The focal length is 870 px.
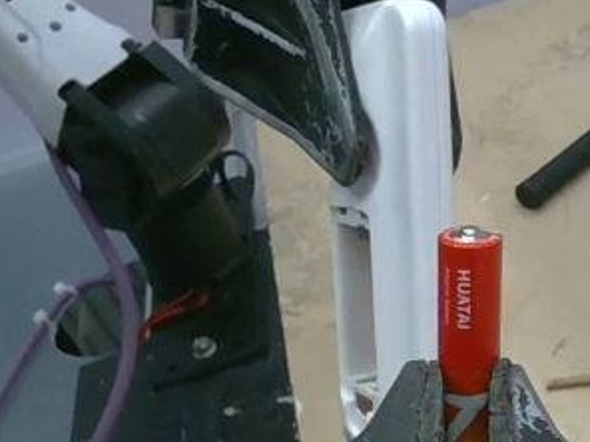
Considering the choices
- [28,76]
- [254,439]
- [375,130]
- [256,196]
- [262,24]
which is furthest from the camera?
[256,196]

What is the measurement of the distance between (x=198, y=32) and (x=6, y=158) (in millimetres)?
621

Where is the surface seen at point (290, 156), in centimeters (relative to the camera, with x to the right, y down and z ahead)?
(-0.1, -5.0, 68.0)

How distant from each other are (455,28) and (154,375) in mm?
415

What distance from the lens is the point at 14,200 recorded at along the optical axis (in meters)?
0.780

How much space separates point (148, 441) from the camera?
490 millimetres

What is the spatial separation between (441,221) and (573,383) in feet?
0.727

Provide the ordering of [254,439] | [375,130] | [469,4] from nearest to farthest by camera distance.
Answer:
[375,130], [254,439], [469,4]

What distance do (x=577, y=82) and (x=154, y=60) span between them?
0.305 meters

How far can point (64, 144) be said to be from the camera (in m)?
0.508

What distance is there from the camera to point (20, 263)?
0.693 meters

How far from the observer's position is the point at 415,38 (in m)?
0.215

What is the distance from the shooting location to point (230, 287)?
56.2 centimetres

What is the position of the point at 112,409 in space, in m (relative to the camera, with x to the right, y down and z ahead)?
(-0.098, 0.105, 0.512)

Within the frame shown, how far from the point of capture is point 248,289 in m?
0.556

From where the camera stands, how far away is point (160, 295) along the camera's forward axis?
0.568m

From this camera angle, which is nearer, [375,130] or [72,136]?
[375,130]

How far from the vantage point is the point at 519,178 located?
55.4cm

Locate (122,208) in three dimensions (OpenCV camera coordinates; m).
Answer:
(-0.091, -0.007, 0.508)

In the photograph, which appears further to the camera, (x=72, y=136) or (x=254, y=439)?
(x=72, y=136)

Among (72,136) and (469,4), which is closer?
(72,136)

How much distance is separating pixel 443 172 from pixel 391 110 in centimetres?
2.1

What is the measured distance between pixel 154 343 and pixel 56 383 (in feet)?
0.210
